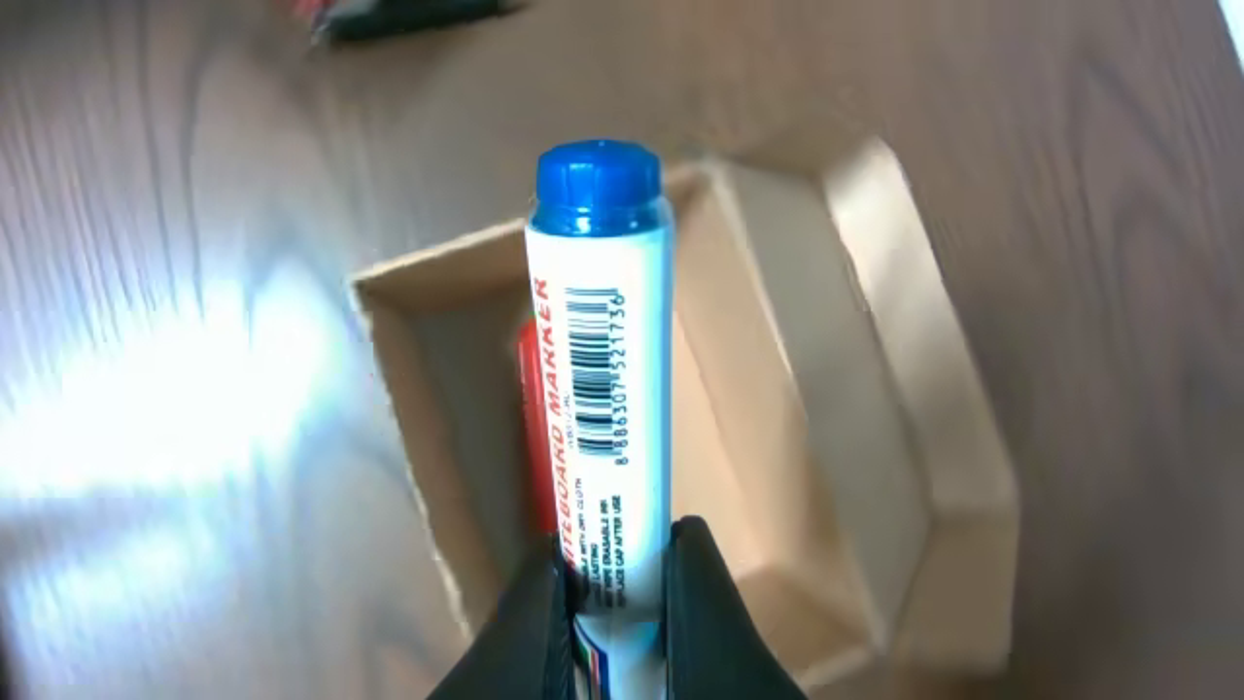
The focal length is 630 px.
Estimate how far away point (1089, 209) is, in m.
0.363
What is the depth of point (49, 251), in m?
0.291
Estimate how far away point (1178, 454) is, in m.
0.362
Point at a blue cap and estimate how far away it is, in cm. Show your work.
Pixel: (593, 174)
Edge pixels: (537, 174), (659, 174)
Size in the image = 659 − 537 = 122 px
Real size ≈ 1.3 cm
Distance = focal length × real size / size in the image = 630 × 1.3 / 122 = 6.7 cm
